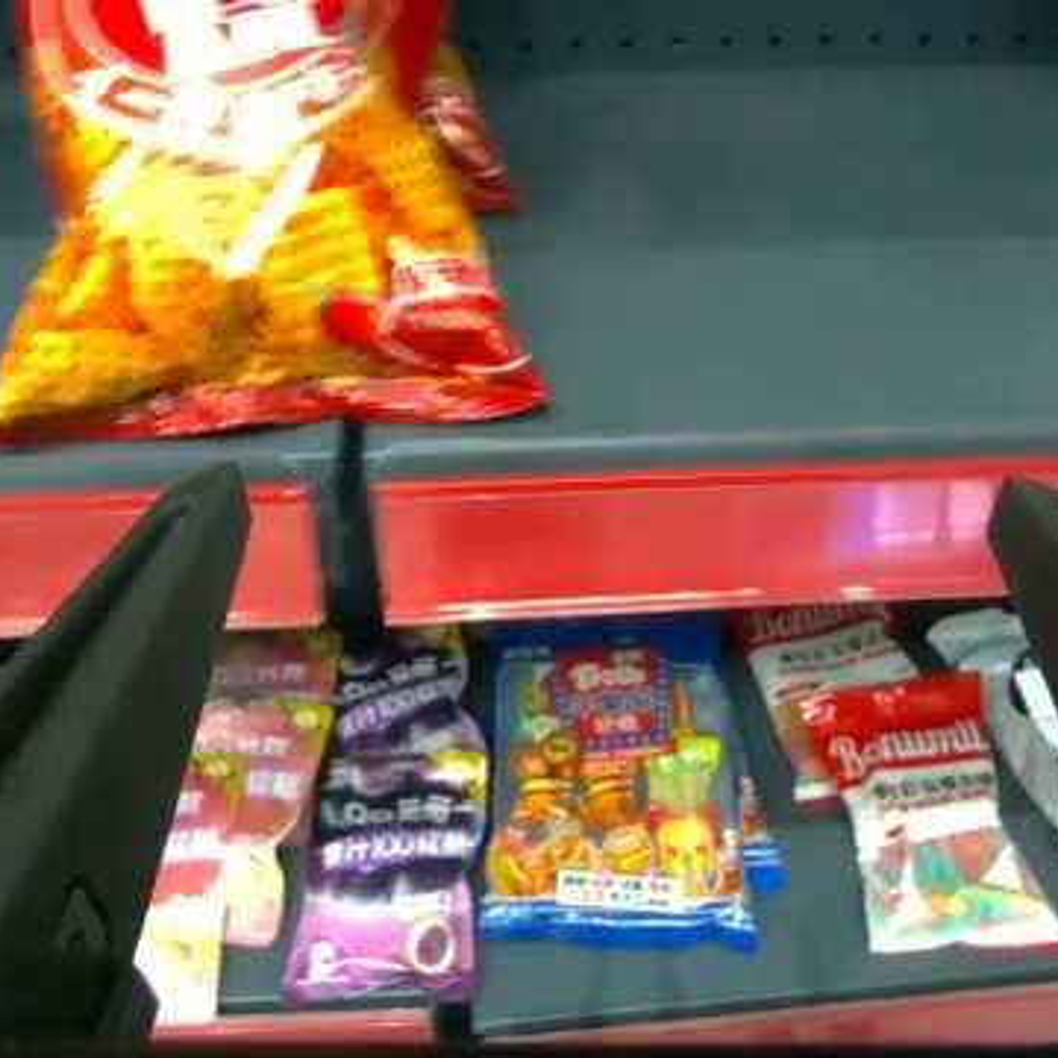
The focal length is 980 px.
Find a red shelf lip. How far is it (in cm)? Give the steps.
Position in the image: (551, 545)
Edges: (935, 459), (940, 597)
Apparent span = sqrt((940 - 935)**2 + (597 - 459)**2) = 138 px
Physical span ~ 3.9 cm
Depth = focal length * physical span / apparent span = 980 * 3.9 / 138 = 27.7 cm
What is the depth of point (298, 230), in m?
0.239
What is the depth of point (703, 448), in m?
0.264
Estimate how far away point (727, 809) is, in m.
0.598
